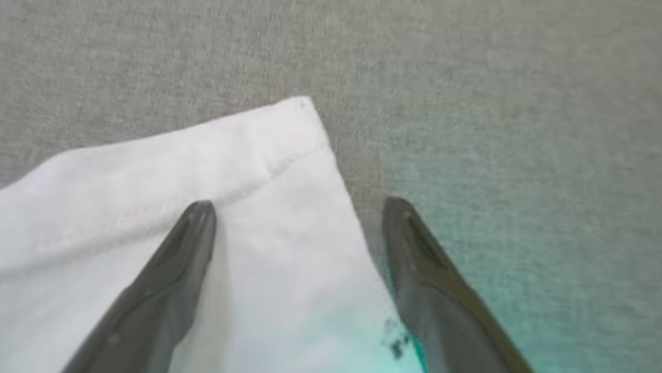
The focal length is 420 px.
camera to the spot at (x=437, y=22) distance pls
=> about 5.4 inches
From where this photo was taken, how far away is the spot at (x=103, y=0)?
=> about 4.8 inches
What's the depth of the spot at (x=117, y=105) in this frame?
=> about 4.4 inches
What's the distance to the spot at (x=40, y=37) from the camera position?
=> about 4.6 inches
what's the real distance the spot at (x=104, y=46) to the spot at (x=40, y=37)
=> about 0.8 inches
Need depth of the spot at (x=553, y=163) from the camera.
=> about 4.7 inches
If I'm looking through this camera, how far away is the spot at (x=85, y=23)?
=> about 4.7 inches
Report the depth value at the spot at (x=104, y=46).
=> about 4.6 inches
